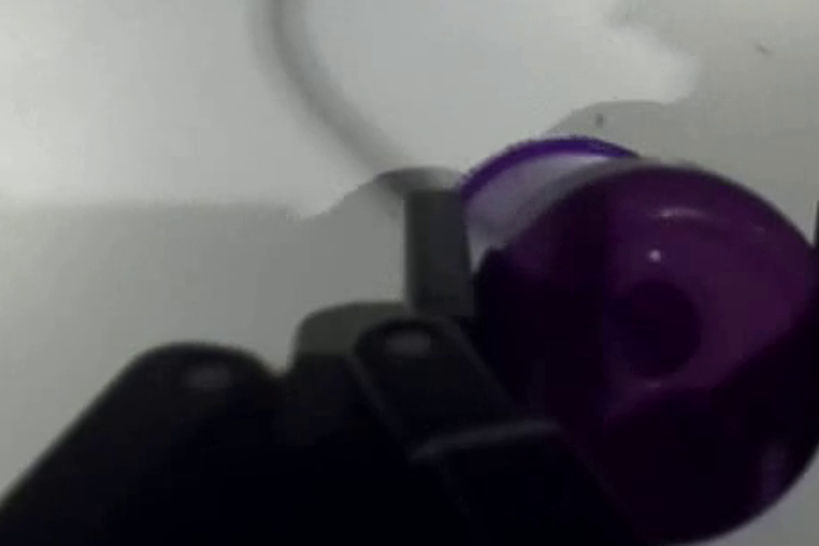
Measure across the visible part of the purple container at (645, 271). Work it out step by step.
Real size: about 5.9 cm
Edges: (507, 150), (801, 469)
Size in the image = sqrt((801 - 507)^2 + (469 - 150)^2) = 434 px
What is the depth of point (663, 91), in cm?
26.5
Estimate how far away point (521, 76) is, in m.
0.263
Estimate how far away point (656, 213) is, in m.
0.154
